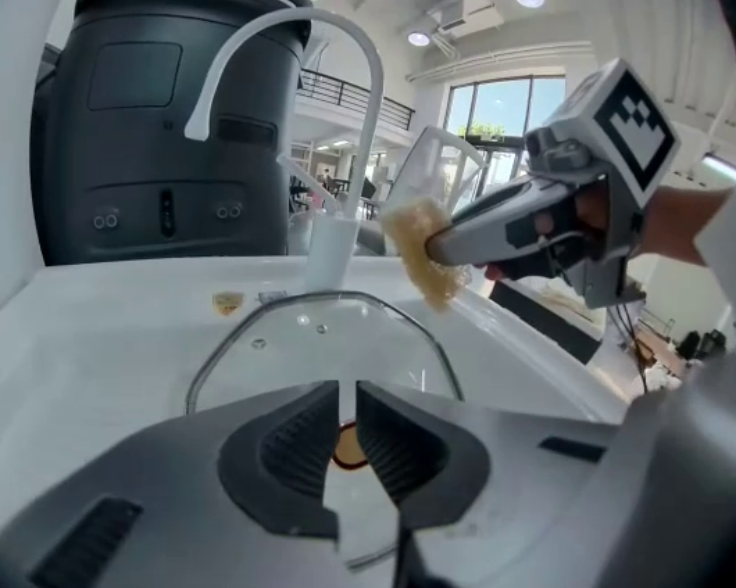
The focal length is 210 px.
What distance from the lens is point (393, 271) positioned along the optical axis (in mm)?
390

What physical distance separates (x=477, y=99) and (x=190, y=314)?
6979mm

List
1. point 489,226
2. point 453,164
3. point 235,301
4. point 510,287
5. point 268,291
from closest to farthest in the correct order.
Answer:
point 489,226 < point 235,301 < point 268,291 < point 510,287 < point 453,164

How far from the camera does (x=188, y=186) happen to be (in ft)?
0.88

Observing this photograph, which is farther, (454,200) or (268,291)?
(454,200)

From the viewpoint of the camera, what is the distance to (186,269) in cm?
21.7

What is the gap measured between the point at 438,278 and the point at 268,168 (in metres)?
0.43

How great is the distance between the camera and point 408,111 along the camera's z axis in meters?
5.11

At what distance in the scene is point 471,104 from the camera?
13.050 ft

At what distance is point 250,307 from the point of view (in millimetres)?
226

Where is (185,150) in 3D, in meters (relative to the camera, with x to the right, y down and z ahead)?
(-0.316, -0.248, 0.231)

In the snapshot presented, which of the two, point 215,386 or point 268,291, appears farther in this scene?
point 268,291

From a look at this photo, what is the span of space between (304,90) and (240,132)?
6539 mm

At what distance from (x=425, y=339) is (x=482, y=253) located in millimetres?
189

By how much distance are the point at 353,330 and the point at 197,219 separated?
364mm

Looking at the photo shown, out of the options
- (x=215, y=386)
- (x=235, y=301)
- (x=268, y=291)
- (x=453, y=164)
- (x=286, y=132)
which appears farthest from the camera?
(x=453, y=164)

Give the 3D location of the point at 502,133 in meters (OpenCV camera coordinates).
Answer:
(3.280, -3.657, 3.688)

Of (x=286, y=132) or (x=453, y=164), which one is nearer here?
(x=286, y=132)

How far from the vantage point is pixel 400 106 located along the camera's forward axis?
194.21 inches

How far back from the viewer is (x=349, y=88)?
4.27 m

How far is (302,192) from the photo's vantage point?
14.282ft

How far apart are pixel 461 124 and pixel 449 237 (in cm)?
671.1

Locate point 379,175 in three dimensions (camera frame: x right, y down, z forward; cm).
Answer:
(44.0, -378.8, 604.3)
